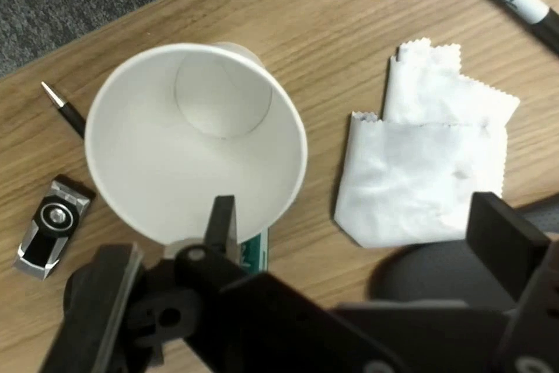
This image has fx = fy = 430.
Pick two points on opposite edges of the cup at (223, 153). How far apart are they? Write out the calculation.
Physical size ≈ 8.9 cm
Opposite edges: (85, 132), (306, 167)
Apparent size = √((306 - 85)² + (167 - 132)²) = 224 px
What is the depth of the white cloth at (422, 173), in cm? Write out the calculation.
Physical size ≈ 13.0 cm
Opposite edges: (409, 244), (447, 45)
Apparent size = √((447 - 409)² + (244 - 45)²) = 203 px
Distance = focal length · physical size / apparent size = 430 · 13.0 / 203 = 27.5 cm
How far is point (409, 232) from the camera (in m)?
0.29
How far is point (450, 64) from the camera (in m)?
0.26
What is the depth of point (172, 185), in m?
0.21
